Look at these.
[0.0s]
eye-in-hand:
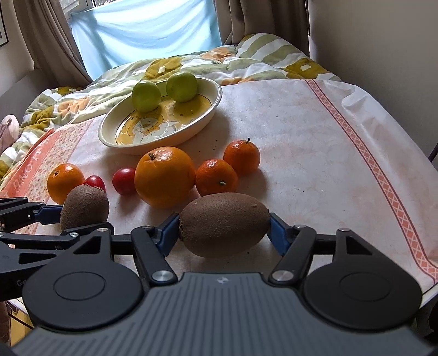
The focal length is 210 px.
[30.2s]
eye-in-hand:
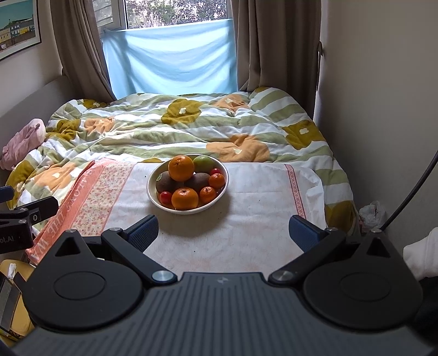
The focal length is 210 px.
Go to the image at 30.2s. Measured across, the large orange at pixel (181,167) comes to 2.4 inches.
